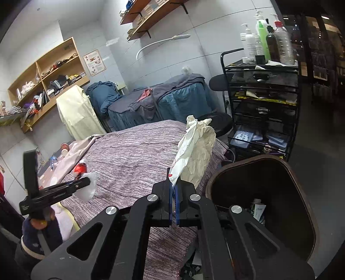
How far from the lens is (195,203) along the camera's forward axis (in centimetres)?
7.5

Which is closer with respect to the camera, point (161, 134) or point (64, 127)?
point (161, 134)

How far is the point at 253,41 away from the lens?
390 millimetres

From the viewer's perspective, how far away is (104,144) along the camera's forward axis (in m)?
0.589

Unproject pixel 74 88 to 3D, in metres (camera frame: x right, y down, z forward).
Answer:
(-1.354, -0.697, 1.338)

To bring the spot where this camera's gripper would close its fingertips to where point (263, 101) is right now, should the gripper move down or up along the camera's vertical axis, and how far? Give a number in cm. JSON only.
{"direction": "up", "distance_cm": 19.6}

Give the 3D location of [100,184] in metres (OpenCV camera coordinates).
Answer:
(-0.241, 0.147, 0.370)

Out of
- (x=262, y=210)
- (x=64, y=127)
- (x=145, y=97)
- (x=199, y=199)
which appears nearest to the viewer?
(x=199, y=199)

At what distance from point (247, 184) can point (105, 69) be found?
3.221m

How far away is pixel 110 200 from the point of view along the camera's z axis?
1.035 feet

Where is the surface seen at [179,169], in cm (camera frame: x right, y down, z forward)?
(0.6, 2.5, 11.1)

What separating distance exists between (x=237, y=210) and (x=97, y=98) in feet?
8.681

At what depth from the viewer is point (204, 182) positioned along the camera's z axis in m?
0.305

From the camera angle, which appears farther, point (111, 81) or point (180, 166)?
point (111, 81)

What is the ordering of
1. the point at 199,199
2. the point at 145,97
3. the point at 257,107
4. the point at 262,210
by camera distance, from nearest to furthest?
the point at 199,199 < the point at 262,210 < the point at 257,107 < the point at 145,97

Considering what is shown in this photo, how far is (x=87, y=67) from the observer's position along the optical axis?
2153mm

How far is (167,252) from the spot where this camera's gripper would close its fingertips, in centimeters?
16.5

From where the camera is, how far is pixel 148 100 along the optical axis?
894mm

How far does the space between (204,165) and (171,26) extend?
1462 millimetres

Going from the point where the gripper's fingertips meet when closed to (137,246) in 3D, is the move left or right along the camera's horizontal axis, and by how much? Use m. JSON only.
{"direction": "left", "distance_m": 0.017}

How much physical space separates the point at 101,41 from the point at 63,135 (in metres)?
2.279

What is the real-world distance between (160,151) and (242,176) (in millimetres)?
221

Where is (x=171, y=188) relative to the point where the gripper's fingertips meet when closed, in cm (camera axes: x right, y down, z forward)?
(-0.2, 0.1, -3.3)

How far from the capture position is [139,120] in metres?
1.026

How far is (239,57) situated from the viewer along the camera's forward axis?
0.779m

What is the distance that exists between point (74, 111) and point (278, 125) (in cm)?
196.2

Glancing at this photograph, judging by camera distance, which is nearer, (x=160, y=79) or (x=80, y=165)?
(x=80, y=165)
